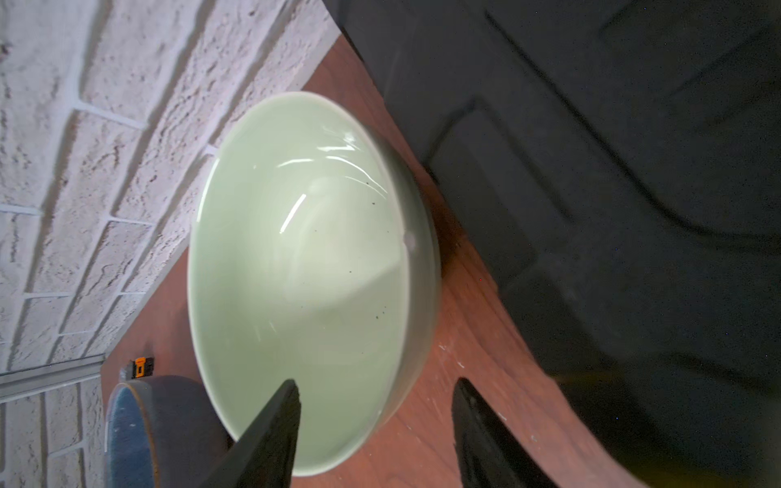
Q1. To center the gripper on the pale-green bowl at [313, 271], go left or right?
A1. With the gripper as reference, the pale-green bowl sits to the left.

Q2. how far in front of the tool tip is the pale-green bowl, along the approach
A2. Along the gripper's pointing direction, the pale-green bowl lies ahead of the fingertips by 9.7 cm.

